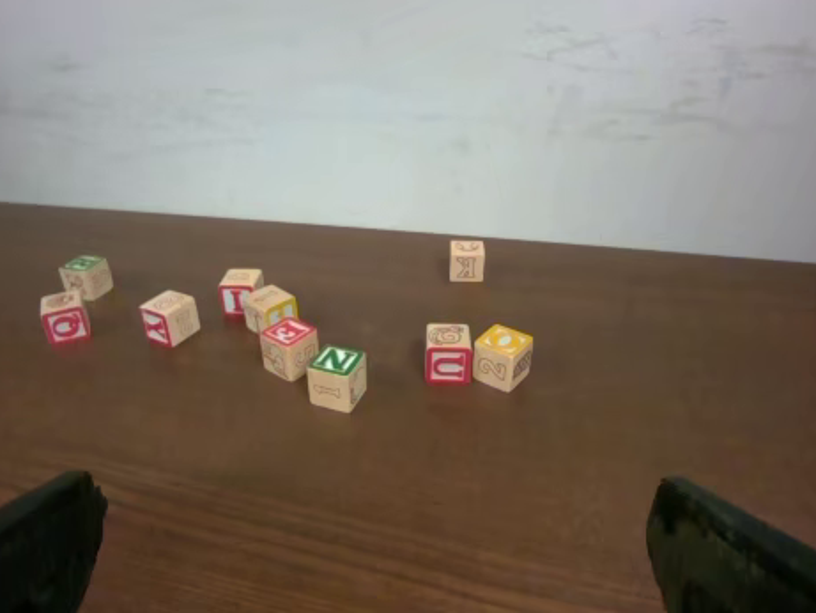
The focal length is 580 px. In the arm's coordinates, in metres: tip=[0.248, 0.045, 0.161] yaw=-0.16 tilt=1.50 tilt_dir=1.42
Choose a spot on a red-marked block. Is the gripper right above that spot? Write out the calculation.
Red-marked block: pixel (291, 349)
Going straight down, the gripper lands: below the image
Offset right in the image ≈ -0.062 m
Offset up in the image ≈ 0.264 m
Image right, in the arm's axes = (cos(yaw), sin(yaw)) = (cos(-0.16), sin(-0.16)) = (0.987, -0.159)
Image up, in the arm's axes = (-sin(yaw), cos(yaw)) = (0.159, 0.987)
Move = offset right × image right + offset up × image up = -0.062 × (0.987, -0.159) + 0.264 × (0.159, 0.987) = (-0.019, 0.270) m
New position = tip + move = (0.248, 0.045) + (-0.019, 0.270) = (0.229, 0.315) m
Length of the move = √((-0.019)² + 0.270²) = 0.271 m
Lined up (within 0.02 m)? 0.271 ≥ 0.02, so no
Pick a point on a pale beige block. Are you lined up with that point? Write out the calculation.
Pale beige block: pixel (273, 307)
Going straight down, the gripper lands: below the image
Offset right in the image ≈ -0.083 m
Offset up in the image ≈ 0.318 m
Image right, in the arm's axes = (cos(yaw), sin(yaw)) = (cos(-0.16), sin(-0.16)) = (0.987, -0.159)
Image up, in the arm's axes = (-sin(yaw), cos(yaw)) = (0.159, 0.987)
Move = offset right × image right + offset up × image up = -0.083 × (0.987, -0.159) + 0.318 × (0.159, 0.987) = (-0.031, 0.327) m
New position = tip + move = (0.248, 0.045) + (-0.031, 0.327) = (0.217, 0.372) m
Length of the move = √((-0.031)² + 0.327²) = 0.328 m
Lined up (within 0.02 m)? 0.328 ≥ 0.02, so no
